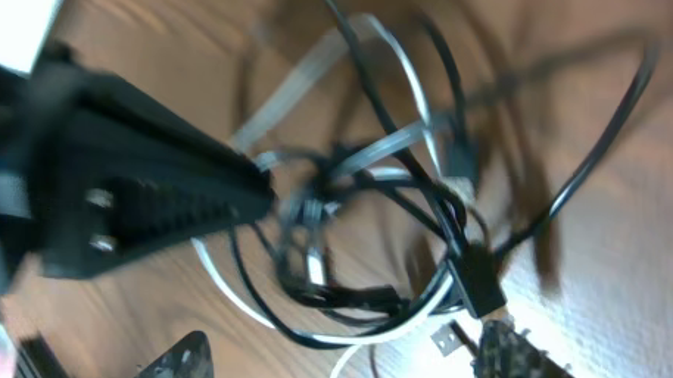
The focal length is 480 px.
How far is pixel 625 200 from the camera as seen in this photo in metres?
0.184

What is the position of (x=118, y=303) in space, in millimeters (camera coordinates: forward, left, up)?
(436, 202, -106)

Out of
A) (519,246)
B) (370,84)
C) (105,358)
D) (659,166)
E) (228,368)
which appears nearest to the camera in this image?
(659,166)

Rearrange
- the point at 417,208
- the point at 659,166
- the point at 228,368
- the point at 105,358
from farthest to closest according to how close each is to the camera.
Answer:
the point at 105,358, the point at 228,368, the point at 417,208, the point at 659,166

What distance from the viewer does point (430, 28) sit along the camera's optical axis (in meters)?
0.237

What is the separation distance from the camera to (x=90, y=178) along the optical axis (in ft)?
0.510

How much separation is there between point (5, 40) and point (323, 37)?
17.6 centimetres

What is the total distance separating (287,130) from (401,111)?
8.1cm

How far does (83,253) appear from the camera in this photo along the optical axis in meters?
0.170

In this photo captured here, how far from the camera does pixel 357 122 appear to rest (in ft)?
0.867

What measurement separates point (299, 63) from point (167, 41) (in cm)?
15.1

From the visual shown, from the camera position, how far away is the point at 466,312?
0.224 meters

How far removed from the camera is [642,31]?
18.1 centimetres

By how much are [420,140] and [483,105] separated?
0.034 m

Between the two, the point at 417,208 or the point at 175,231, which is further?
the point at 417,208

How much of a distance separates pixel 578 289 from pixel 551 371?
13.3 centimetres

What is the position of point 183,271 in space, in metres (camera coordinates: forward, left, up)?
(0.370, 0.119, -0.064)

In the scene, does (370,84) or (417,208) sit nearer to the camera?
(417,208)

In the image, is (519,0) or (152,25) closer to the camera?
(519,0)

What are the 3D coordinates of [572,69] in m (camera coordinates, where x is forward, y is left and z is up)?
(0.196, -0.096, 0.049)

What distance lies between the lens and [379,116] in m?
0.256

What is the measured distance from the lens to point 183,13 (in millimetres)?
368

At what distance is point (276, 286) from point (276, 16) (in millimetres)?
171
